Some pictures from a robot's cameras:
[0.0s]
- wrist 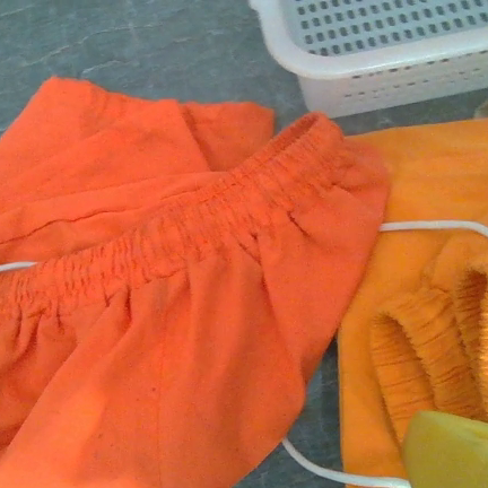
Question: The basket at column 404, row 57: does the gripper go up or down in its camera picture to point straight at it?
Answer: Up

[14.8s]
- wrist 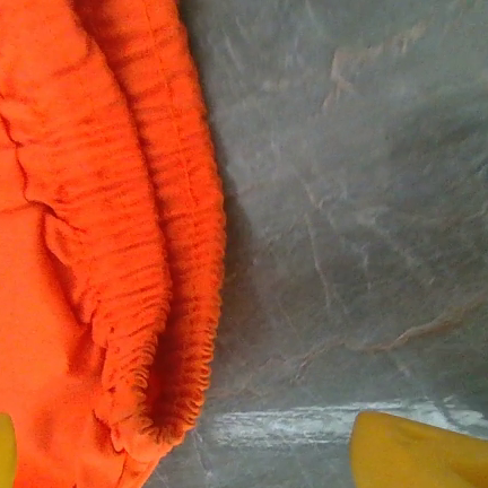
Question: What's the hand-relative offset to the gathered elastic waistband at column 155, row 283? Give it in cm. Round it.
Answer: 1 centimeter left; 1 centimeter up; 4 centimeters forward

